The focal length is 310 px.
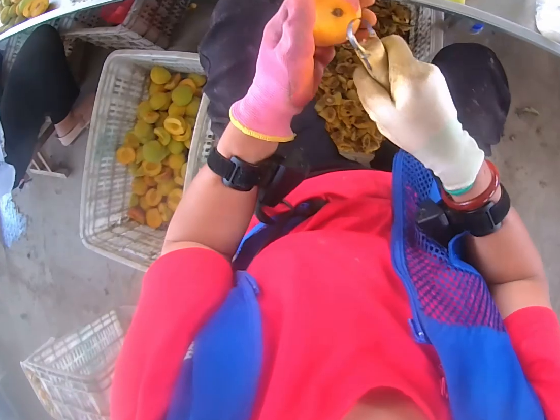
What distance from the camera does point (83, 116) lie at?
0.965m

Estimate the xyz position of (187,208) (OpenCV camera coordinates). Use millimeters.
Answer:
(-107, -2, 349)

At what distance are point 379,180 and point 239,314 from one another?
0.285 m

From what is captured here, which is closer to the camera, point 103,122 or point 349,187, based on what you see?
point 349,187

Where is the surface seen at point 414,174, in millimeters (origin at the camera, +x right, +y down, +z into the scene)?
(168, -45, 365)

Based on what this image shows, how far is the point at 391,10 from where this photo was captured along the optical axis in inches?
29.44

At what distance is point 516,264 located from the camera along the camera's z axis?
26.4 cm

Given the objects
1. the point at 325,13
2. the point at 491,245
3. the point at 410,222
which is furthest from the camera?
the point at 410,222

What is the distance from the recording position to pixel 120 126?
0.823m

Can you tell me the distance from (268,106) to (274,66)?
0.039 metres

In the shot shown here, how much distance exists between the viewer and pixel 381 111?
0.248m

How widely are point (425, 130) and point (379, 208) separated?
128mm

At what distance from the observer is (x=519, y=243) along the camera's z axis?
26.1 centimetres

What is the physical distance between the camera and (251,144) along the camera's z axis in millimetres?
315

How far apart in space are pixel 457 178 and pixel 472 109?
0.280m

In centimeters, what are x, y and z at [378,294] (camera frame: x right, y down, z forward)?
(7.5, 6.7, 22.9)

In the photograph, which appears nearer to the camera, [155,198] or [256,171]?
[256,171]

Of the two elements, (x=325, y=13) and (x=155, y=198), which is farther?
(x=155, y=198)

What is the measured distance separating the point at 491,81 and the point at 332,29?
14.60 inches

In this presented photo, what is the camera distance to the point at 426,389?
0.527 ft

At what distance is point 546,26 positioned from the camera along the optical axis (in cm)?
35.1

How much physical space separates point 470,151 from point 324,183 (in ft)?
0.688

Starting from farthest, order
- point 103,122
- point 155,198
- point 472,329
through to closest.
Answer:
point 155,198 > point 103,122 > point 472,329
